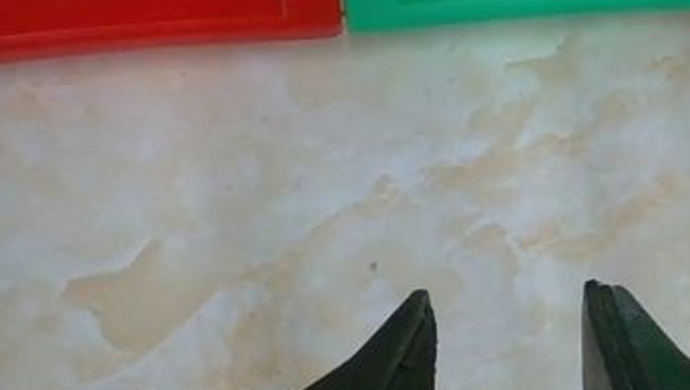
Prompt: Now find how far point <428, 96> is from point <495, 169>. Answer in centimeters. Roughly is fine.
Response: 3 centimeters.

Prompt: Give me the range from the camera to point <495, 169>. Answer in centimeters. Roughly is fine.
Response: 27 centimeters.

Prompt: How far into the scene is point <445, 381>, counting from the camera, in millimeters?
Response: 261 millimeters.

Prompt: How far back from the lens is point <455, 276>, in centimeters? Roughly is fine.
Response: 27 centimeters.

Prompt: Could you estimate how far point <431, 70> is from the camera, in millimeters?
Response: 279 millimeters.

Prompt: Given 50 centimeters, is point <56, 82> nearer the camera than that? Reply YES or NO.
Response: YES.

